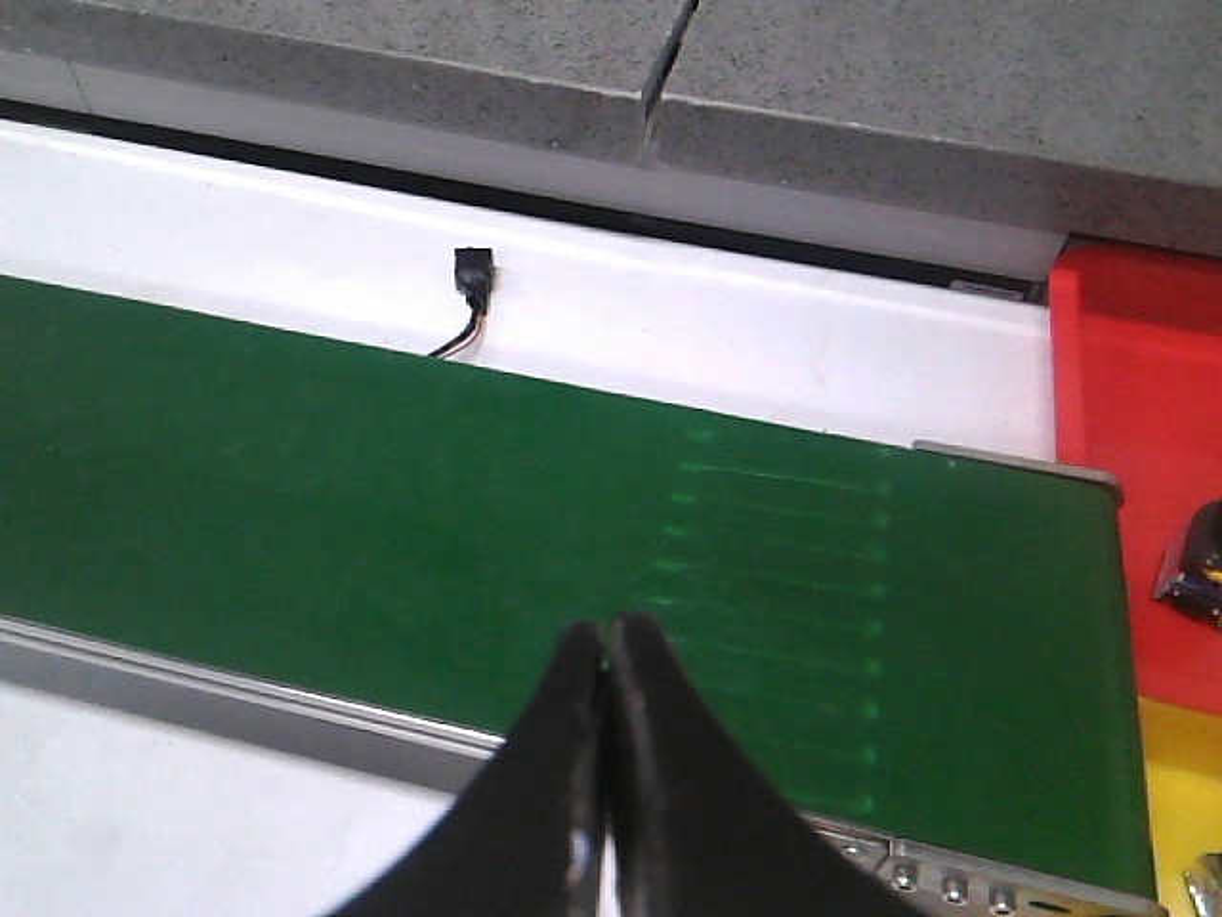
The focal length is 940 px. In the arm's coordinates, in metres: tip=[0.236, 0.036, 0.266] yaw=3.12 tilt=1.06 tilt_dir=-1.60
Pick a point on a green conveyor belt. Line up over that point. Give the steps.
Green conveyor belt: at (333, 516)
Where the gripper would land: below the picture
Error right in the picture ≈ -0.106 m
Error up in the picture ≈ 0.153 m
Picture right, in the arm's axes = (cos(yaw), sin(yaw)) = (cos(3.12), sin(3.12)) = (-1.000, 0.022)
Picture up, in the arm's axes = (-sin(yaw), cos(yaw)) = (-0.022, -1.000)
Move = error right * picture right + error up * picture up = -0.106 * (-1.000, 0.022) + 0.153 * (-0.022, -1.000) = (0.103, -0.155) m
Target = tip + move = (0.236, 0.036) + (0.103, -0.155) = (0.339, -0.119) m
Distance to move = sqrt(0.103^2 + (-0.155)^2) = 0.186 m
Lined up before moving (within 0.02 m)? 0.186 >= 0.02, so no
